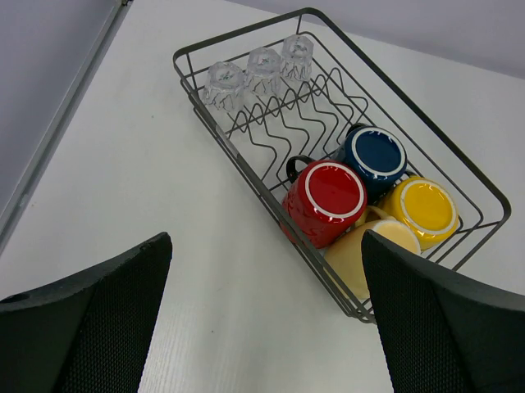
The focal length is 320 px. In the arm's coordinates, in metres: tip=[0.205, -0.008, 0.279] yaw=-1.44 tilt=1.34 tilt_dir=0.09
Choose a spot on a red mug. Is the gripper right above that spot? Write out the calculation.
Red mug: pixel (325, 200)
Where the gripper would land: (225, 311)
Error right in the picture ≈ 0.094 m
Error up in the picture ≈ 0.105 m
Picture right, in the arm's axes = (cos(yaw), sin(yaw)) = (cos(-1.44), sin(-1.44)) = (0.130, -0.991)
Picture up, in the arm's axes = (-sin(yaw), cos(yaw)) = (0.991, 0.130)
Move = error right * picture right + error up * picture up = 0.094 * (0.130, -0.991) + 0.105 * (0.991, 0.130) = (0.116, -0.080) m
Goal = tip + move = (0.205, -0.008) + (0.116, -0.080) = (0.321, -0.088) m
Length of the move = sqrt(0.116^2 + (-0.080)^2) = 0.141 m
Lined up (within 0.02 m)? 0.141 >= 0.02, so no
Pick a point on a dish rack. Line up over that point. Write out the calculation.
Dish rack: pixel (307, 120)
Where the gripper would land: (225, 311)
Error right in the picture ≈ 0.113 m
Error up in the picture ≈ 0.295 m
Picture right, in the arm's axes = (cos(yaw), sin(yaw)) = (cos(-1.44), sin(-1.44)) = (0.130, -0.991)
Picture up, in the arm's axes = (-sin(yaw), cos(yaw)) = (0.991, 0.130)
Move = error right * picture right + error up * picture up = 0.113 * (0.130, -0.991) + 0.295 * (0.991, 0.130) = (0.307, -0.074) m
Goal = tip + move = (0.205, -0.008) + (0.307, -0.074) = (0.512, -0.082) m
Length of the move = sqrt(0.307^2 + (-0.074)^2) = 0.316 m
Lined up before moving (within 0.02 m)? 0.316 >= 0.02, so no
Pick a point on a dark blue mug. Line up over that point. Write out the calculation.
Dark blue mug: pixel (371, 151)
Where the gripper would land: (225, 311)
Error right in the picture ≈ 0.161 m
Error up in the picture ≈ 0.179 m
Picture right, in the arm's axes = (cos(yaw), sin(yaw)) = (cos(-1.44), sin(-1.44)) = (0.130, -0.991)
Picture up, in the arm's axes = (-sin(yaw), cos(yaw)) = (0.991, 0.130)
Move = error right * picture right + error up * picture up = 0.161 * (0.130, -0.991) + 0.179 * (0.991, 0.130) = (0.198, -0.136) m
Goal = tip + move = (0.205, -0.008) + (0.198, -0.136) = (0.403, -0.144) m
Length of the move = sqrt(0.198^2 + (-0.136)^2) = 0.240 m
Lined up before moving (within 0.02 m)? 0.240 >= 0.02, so no
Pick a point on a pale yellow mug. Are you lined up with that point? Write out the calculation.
Pale yellow mug: pixel (343, 255)
Where the gripper would land: (225, 311)
Error right in the picture ≈ 0.124 m
Error up in the picture ≈ 0.053 m
Picture right, in the arm's axes = (cos(yaw), sin(yaw)) = (cos(-1.44), sin(-1.44)) = (0.130, -0.991)
Picture up, in the arm's axes = (-sin(yaw), cos(yaw)) = (0.991, 0.130)
Move = error right * picture right + error up * picture up = 0.124 * (0.130, -0.991) + 0.053 * (0.991, 0.130) = (0.069, -0.116) m
Goal = tip + move = (0.205, -0.008) + (0.069, -0.116) = (0.274, -0.124) m
Length of the move = sqrt(0.069^2 + (-0.116)^2) = 0.135 m
Lined up (within 0.02 m)? 0.135 >= 0.02, so no
